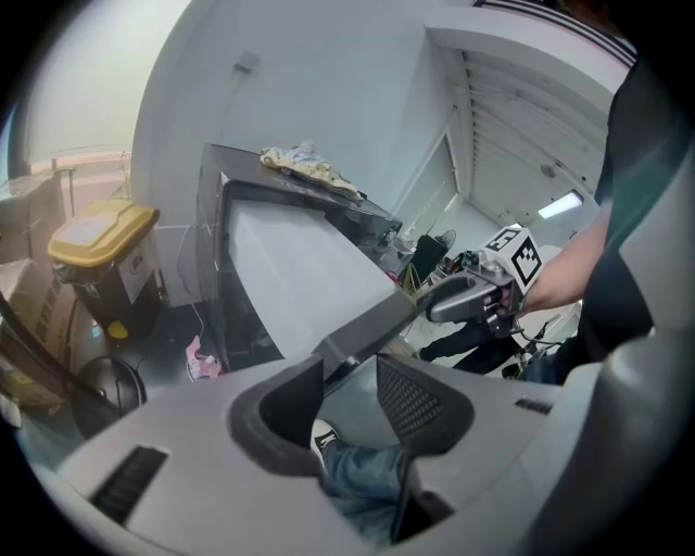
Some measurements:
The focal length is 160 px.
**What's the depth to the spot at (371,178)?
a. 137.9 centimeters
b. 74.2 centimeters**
a.

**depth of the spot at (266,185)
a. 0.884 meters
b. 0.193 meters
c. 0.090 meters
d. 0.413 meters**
b.

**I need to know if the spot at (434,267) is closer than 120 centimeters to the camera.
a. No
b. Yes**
a.

